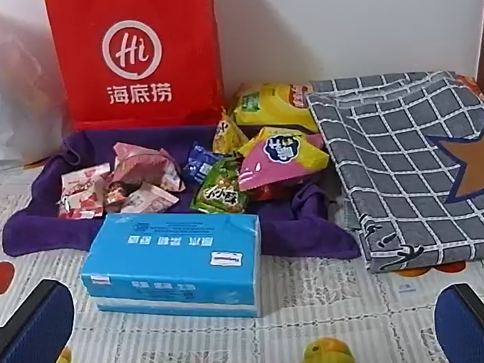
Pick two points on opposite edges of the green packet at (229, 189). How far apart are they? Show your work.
Actual span ≈ 6.0 cm
Edges: (205, 177), (250, 200)
Span in pixels = √((250 - 205)² + (200 - 177)²) = 51 px
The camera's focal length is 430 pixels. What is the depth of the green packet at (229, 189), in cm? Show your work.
Distance from the camera = focal length · actual span / span in pixels = 430 · 6.0 / 51 = 50.6 cm
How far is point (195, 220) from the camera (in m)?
0.39
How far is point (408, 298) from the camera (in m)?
0.37
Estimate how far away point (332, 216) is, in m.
0.48
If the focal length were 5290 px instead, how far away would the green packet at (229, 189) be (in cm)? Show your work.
Distance from the camera = focal length · actual span / span in pixels = 5290 · 6.0 / 51 = 622.4 cm
